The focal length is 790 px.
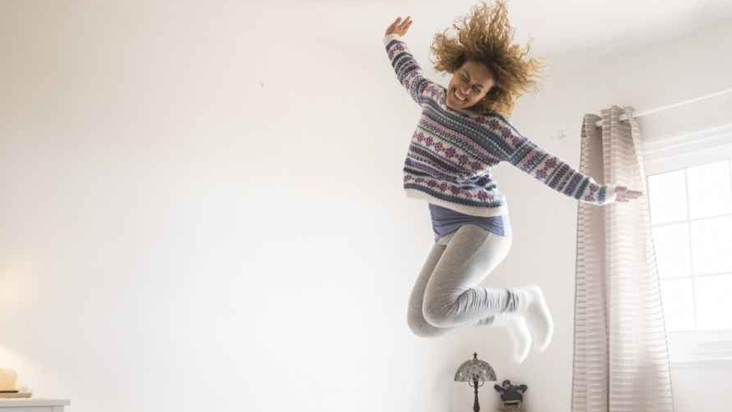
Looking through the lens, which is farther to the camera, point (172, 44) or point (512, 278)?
point (512, 278)

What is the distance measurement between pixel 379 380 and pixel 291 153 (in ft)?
4.12

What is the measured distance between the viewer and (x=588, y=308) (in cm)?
385

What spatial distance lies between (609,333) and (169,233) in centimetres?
210

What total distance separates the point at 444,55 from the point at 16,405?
69.2 inches

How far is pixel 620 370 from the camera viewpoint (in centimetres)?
365

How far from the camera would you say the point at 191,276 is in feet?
11.5

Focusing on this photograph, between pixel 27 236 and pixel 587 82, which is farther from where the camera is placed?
pixel 587 82

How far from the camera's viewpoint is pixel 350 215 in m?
4.18

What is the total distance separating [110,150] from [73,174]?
19 centimetres

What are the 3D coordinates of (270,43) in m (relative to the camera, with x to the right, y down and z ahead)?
(-0.48, -0.82, 3.98)

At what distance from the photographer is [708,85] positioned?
3762 mm

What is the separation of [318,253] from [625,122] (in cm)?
169

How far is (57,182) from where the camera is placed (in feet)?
10.5

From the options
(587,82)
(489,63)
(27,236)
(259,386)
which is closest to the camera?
(489,63)

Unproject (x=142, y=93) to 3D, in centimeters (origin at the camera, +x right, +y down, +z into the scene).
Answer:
(-99, -49, 349)

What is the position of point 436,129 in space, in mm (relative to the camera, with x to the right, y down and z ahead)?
(206, -222, 2288)

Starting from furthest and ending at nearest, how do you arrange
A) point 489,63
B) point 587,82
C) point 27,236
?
1. point 587,82
2. point 27,236
3. point 489,63

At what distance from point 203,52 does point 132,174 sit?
71cm

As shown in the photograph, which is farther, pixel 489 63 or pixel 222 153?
pixel 222 153

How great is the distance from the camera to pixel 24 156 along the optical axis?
10.3 feet

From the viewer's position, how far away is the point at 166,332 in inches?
134

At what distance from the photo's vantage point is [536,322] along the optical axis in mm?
2440
